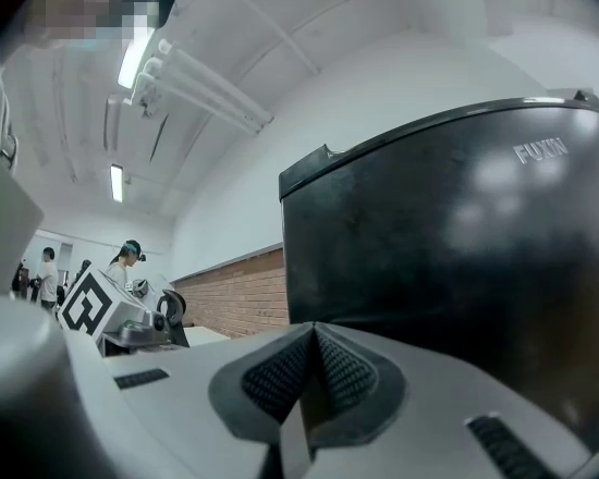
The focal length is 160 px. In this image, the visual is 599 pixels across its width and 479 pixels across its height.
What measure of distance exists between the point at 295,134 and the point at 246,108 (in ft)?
2.418

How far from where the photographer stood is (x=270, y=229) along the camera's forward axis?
1171 millimetres

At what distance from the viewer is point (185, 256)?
2.668m

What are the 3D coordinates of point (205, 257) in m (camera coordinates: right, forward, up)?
(-1.207, 1.974, -0.223)

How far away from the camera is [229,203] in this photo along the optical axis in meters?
1.726

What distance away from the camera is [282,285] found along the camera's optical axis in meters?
1.171

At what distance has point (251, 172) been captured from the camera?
1.534 meters

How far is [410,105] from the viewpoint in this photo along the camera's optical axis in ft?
2.116

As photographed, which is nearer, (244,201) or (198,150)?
(244,201)

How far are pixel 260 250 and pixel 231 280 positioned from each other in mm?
710

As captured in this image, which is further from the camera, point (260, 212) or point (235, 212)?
point (235, 212)

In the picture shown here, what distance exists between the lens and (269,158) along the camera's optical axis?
1375mm

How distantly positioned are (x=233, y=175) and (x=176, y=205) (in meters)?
2.722

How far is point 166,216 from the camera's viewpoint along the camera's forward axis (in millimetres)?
3895

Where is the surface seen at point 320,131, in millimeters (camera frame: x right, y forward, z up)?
(137, 1036, 764)

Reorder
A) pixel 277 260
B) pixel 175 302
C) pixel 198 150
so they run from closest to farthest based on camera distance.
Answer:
pixel 175 302 → pixel 277 260 → pixel 198 150

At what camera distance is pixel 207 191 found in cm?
238.1

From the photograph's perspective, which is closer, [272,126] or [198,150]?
[272,126]

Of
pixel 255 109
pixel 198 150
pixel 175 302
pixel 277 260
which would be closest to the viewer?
pixel 175 302

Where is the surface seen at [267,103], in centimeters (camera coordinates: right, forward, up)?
(-40.4, 161.8, 158.1)

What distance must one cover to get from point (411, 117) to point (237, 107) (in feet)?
5.237

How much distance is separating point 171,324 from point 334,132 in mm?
1404

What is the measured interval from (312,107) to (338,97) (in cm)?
24.7
